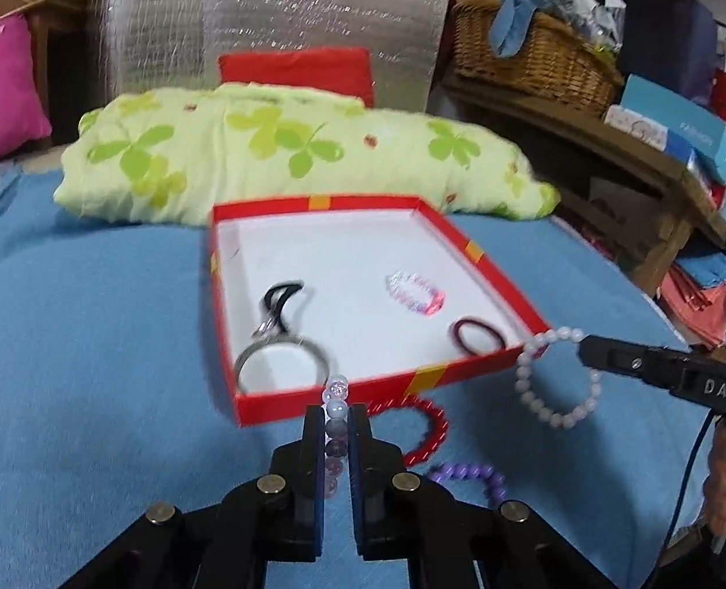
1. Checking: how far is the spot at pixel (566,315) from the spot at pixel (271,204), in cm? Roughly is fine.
37 cm
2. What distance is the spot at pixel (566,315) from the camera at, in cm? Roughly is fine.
36 cm
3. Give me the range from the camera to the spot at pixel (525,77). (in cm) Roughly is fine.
65 cm
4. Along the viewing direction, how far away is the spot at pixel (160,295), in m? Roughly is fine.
0.28 m
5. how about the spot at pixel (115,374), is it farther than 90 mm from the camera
Yep
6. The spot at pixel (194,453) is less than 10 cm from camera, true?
Nope
